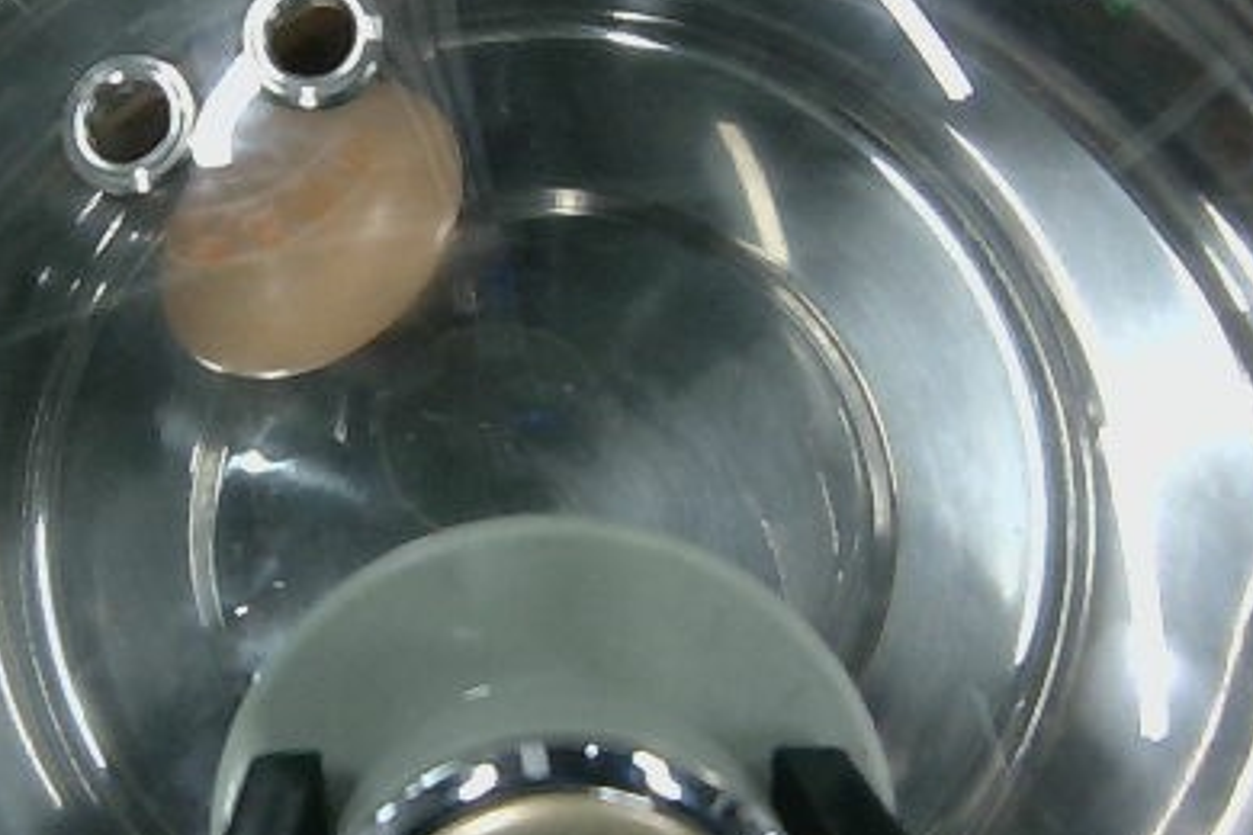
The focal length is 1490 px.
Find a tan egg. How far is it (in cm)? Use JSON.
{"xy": [310, 236], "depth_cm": 25.1}
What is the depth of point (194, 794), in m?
0.264
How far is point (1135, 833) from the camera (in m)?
0.234
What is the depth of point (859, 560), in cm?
28.0
